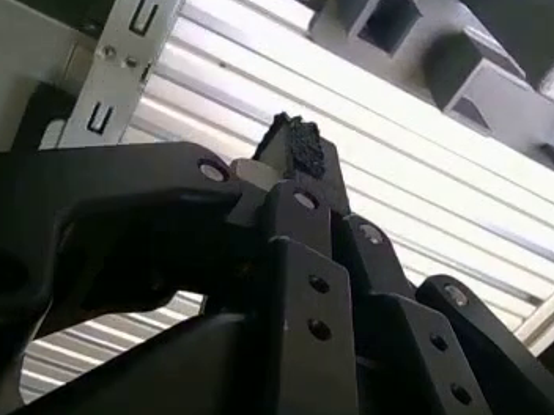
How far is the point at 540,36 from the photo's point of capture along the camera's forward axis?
0.790 ft

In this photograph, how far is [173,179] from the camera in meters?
0.10

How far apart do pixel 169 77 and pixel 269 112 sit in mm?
65

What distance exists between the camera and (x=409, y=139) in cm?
39.6

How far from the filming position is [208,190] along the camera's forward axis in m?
0.11

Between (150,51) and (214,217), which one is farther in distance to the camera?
(150,51)

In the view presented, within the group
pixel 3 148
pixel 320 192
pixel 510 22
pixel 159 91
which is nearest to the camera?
pixel 320 192

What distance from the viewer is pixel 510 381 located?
10.0 centimetres

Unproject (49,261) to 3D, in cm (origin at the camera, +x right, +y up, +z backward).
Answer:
(-2.7, -0.6, -7.4)

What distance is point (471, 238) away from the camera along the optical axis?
1.457ft

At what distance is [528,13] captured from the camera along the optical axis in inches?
10.31

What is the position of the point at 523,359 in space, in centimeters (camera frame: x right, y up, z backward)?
(4.0, -2.5, -10.3)

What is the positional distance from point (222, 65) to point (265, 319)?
0.986ft

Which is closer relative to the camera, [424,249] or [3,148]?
[3,148]

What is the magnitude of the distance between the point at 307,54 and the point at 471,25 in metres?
0.09

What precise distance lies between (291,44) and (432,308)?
0.28 m

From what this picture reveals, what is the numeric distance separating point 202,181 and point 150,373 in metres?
0.04

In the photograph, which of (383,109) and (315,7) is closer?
(315,7)

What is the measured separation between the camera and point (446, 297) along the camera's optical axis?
11.0 centimetres

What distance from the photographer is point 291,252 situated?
0.10 m

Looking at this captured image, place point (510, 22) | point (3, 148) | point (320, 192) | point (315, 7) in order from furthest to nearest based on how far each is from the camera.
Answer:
point (315, 7) → point (510, 22) → point (3, 148) → point (320, 192)

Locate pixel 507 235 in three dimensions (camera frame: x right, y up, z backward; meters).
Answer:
(0.164, -0.019, -0.443)

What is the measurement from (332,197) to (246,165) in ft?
0.07
